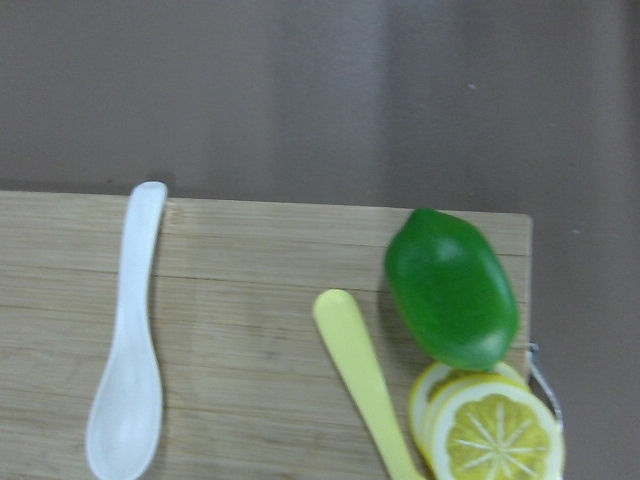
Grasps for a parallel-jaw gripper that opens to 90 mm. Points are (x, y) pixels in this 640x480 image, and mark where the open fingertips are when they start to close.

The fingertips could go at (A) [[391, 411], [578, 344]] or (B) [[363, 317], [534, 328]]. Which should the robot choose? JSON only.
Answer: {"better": "B", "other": "slips"}

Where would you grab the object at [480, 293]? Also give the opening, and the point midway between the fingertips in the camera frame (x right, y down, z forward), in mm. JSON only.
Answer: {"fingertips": [[373, 314], [515, 257]], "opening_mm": 70, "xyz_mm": [56, 22, 213]}

